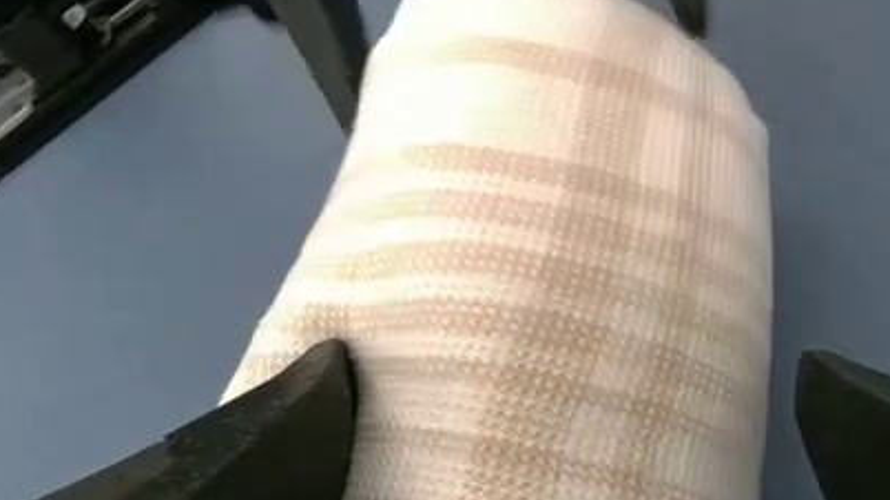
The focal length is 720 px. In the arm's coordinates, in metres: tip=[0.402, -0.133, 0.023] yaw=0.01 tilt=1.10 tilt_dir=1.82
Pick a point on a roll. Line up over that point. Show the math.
Roll: at (541, 284)
Spot straight below the gripper: (590, 394)
Error right in the picture ≈ 0.000 m
Error up in the picture ≈ 0.008 m
Picture right, in the arm's axes = (cos(yaw), sin(yaw)) = (cos(0.01), sin(0.01)) = (1.000, 0.010)
Picture up, in the arm's axes = (-sin(yaw), cos(yaw)) = (-0.010, 1.000)
Move = error right × picture right + error up × picture up = 0.000 × (1.000, 0.010) + 0.008 × (-0.010, 1.000) = (0.000, 0.008) m
Target = tip + move = (0.402, -0.133) + (0.000, 0.008) = (0.402, -0.125) m
Distance to move = √(0.000² + 0.008²) = 0.008 m
Lined up to begin with (within 0.02 m)? 0.008 < 0.02, so yes
